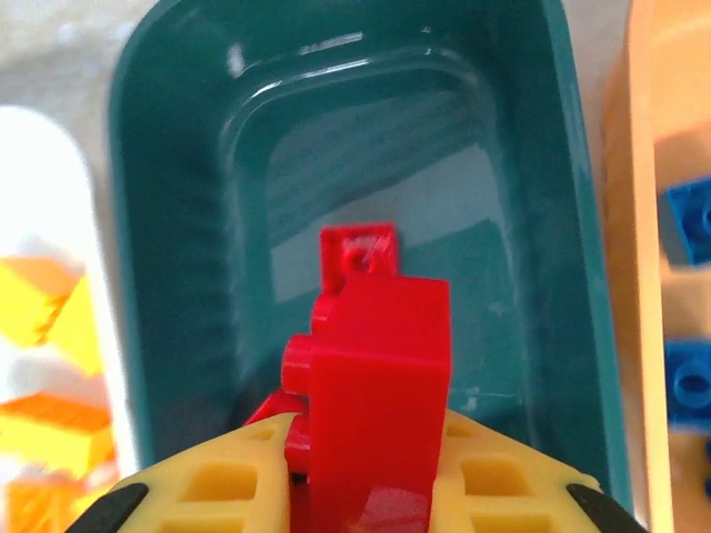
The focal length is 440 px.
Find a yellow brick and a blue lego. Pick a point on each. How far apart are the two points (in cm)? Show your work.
Yellow brick: at (60, 433), depth ≈ 20.8 cm
Blue lego: at (682, 204), depth ≈ 16.2 cm
Gap in the image plane ≈ 28.4 cm
Depth gap = 20.8 - 16.2 = 4.6 cm
Total distance = √(gap in the image plane² + depth gap²) = √(28.4² + 4.6²) = 28.8 cm
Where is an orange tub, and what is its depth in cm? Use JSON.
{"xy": [648, 136], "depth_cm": 12.7}
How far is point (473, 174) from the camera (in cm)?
19.8
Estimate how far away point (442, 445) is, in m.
0.068
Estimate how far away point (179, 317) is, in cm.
18.7
